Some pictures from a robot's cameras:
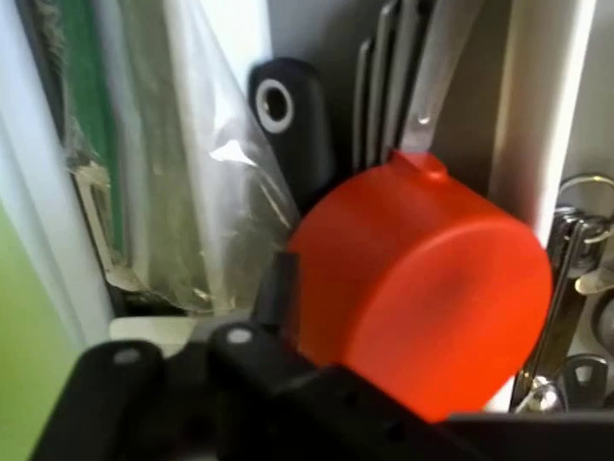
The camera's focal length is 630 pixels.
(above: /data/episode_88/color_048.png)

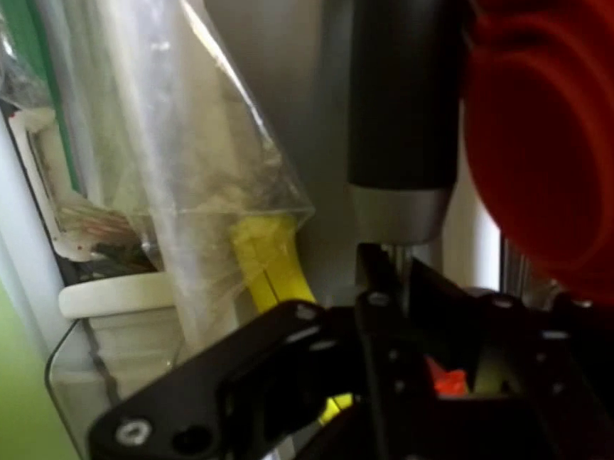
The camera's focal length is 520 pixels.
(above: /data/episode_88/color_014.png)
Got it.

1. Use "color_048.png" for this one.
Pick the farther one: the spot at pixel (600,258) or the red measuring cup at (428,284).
The spot at pixel (600,258).
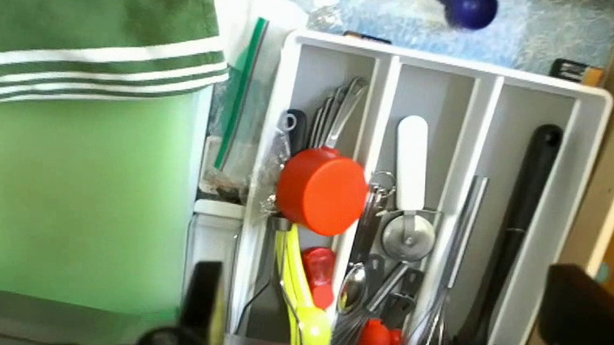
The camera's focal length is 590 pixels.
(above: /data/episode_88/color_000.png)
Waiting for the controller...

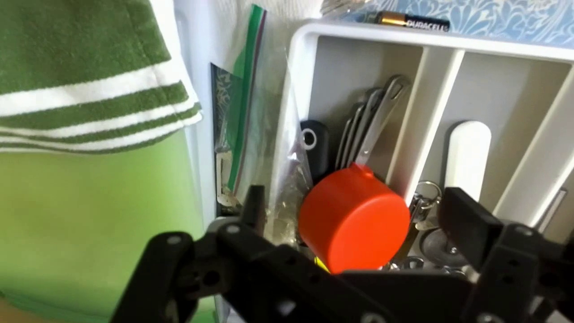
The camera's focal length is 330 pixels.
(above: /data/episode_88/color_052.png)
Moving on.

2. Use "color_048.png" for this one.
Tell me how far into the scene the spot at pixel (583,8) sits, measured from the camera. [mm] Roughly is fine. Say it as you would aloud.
One hundred seventy-six millimetres.
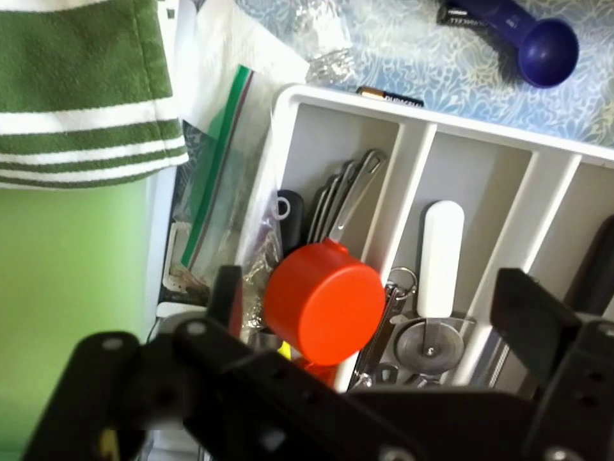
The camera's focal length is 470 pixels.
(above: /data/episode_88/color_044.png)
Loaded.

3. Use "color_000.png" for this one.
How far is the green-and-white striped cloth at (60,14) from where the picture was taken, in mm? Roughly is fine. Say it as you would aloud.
Five hundred thirty-two millimetres.
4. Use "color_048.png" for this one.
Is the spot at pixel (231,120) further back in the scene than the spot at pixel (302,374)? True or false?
True.
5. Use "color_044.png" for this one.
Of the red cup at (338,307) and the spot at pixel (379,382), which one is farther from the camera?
The spot at pixel (379,382).
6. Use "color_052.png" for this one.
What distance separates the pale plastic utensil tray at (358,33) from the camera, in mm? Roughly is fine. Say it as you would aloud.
Two hundred twenty-one millimetres.
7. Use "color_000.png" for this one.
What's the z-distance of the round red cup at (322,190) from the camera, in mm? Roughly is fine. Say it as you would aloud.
Six hundred six millimetres.
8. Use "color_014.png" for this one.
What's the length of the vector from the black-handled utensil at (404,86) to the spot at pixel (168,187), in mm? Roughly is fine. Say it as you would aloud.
Eighty-five millimetres.
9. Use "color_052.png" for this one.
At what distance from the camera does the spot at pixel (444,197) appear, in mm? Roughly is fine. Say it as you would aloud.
One hundred fifty-six millimetres.
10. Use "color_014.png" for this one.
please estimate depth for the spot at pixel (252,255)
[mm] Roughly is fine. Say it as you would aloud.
One hundred eighty-four millimetres.
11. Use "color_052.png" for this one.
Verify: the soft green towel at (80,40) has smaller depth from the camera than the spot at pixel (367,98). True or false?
True.
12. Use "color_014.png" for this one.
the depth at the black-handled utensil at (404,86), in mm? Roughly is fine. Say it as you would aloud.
One hundred thirty-one millimetres.
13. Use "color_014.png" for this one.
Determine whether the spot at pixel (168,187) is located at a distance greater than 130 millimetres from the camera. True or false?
True.
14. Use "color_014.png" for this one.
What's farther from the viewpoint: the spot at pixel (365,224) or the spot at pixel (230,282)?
The spot at pixel (230,282).
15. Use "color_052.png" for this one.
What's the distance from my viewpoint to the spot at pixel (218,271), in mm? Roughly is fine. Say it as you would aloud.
One hundred fourteen millimetres.
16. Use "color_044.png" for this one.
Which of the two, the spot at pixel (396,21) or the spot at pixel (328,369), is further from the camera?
The spot at pixel (328,369).
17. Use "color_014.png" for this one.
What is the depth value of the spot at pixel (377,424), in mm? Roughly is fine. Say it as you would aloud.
Seventy-nine millimetres.
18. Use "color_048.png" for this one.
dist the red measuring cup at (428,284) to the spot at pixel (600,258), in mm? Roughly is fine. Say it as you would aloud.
One hundred seven millimetres.
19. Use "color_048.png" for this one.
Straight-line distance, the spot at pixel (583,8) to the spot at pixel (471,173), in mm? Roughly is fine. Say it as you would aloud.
Seventy-three millimetres.
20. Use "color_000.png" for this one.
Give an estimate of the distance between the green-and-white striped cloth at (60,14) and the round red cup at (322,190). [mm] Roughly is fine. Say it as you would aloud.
Two hundred ninety-five millimetres.
